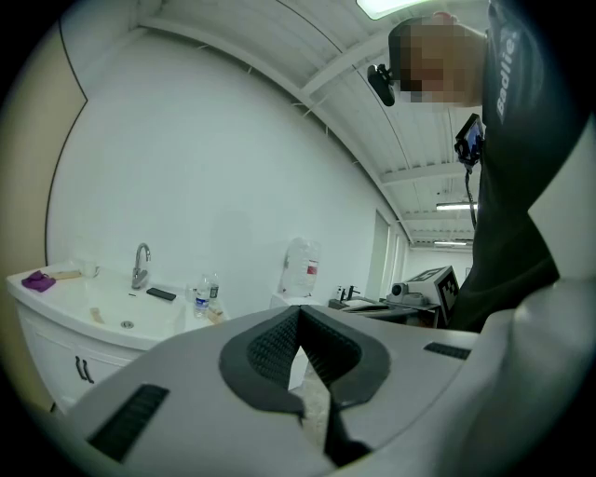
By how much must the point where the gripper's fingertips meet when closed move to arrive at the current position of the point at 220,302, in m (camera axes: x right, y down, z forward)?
(-0.484, 0.345, 0.644)

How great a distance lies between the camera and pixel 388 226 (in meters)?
3.554

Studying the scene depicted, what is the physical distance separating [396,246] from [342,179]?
3512 mm

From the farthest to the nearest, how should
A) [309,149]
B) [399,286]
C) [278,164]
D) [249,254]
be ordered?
[309,149], [278,164], [249,254], [399,286]

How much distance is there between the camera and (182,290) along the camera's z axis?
2.229ft

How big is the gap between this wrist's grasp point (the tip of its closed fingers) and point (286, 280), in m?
1.019

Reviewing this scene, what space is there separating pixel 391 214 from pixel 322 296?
3124 millimetres

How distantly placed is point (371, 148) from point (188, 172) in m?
2.319

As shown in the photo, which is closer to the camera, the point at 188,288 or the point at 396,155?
the point at 188,288

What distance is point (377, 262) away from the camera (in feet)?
9.722

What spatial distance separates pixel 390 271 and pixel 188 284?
4.619 meters

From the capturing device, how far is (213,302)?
2.261 feet

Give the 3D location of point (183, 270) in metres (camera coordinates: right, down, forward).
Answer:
(-0.691, 0.202, 0.704)

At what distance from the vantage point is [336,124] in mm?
1406

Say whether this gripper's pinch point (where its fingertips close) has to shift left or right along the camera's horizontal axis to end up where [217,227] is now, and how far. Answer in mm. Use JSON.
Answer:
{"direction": "left", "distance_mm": 531}

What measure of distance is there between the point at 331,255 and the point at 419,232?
4.708 meters

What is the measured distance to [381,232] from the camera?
312.3cm

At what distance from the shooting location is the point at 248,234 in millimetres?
978

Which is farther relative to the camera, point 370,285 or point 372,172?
point 370,285

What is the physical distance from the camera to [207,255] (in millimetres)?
798

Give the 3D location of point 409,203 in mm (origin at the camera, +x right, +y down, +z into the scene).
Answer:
(2757, -841, 2900)

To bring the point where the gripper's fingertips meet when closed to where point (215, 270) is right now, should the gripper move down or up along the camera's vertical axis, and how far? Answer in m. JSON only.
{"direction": "down", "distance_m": 0.164}

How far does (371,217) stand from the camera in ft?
7.676

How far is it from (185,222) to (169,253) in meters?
0.212

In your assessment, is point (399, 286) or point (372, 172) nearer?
point (399, 286)

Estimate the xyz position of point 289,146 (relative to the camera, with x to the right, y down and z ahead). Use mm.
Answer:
(-83, -862, 1196)

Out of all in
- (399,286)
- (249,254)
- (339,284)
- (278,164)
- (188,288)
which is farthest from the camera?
(339,284)
